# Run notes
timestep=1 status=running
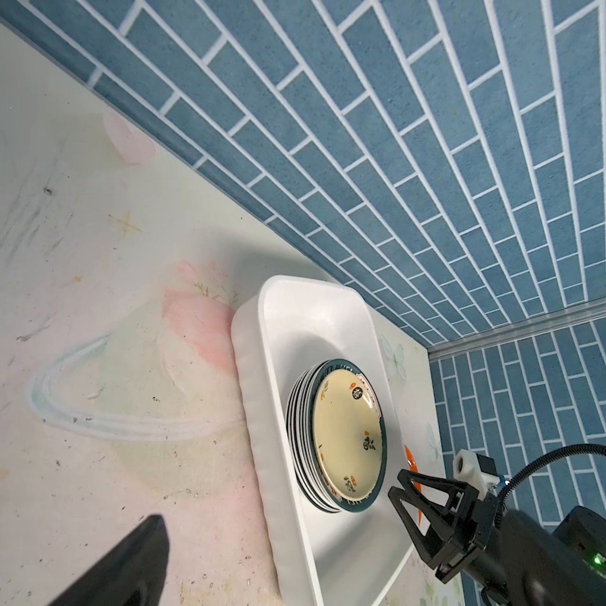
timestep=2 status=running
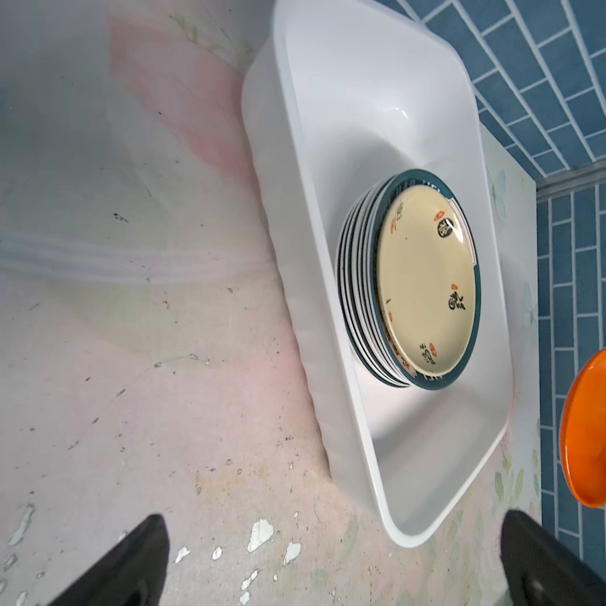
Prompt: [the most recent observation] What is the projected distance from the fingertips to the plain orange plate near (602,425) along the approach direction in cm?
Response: 21.0 cm.

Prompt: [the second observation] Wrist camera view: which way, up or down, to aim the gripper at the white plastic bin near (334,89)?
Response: Up.

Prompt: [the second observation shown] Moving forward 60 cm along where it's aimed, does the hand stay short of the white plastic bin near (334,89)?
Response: No.

